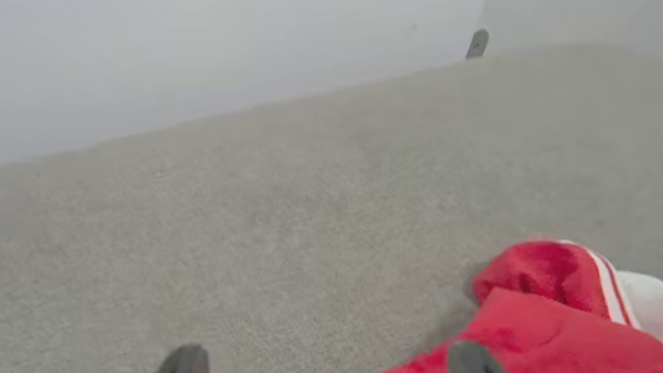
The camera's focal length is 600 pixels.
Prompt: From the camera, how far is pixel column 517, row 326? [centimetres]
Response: I'd say 26.5 centimetres.

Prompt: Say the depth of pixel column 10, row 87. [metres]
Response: Looks like 0.489 metres.

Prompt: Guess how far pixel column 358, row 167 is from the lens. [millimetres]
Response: Estimated at 404 millimetres.

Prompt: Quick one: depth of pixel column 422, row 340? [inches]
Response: Roughly 11.9 inches from the viewpoint.

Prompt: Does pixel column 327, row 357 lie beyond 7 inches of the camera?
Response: yes

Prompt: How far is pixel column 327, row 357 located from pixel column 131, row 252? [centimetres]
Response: Estimated: 12.4 centimetres.

